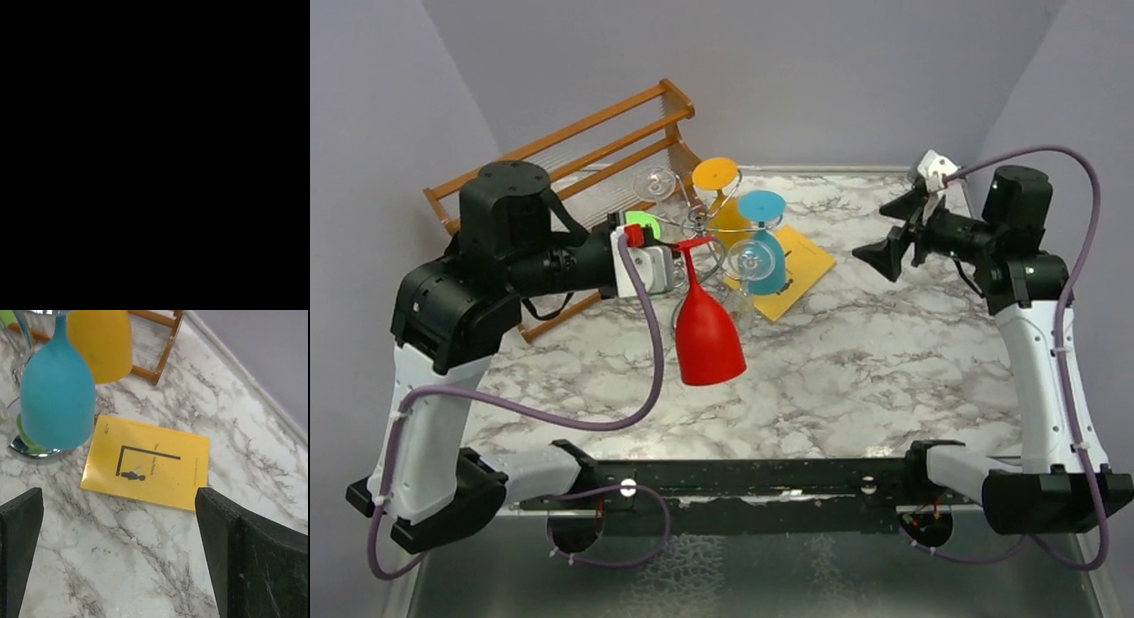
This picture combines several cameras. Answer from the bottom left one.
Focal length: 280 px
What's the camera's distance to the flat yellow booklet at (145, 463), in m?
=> 0.500
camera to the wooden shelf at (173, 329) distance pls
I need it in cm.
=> 57.4
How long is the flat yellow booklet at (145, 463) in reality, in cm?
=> 21.6
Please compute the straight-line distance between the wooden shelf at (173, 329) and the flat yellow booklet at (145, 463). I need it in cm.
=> 29.1
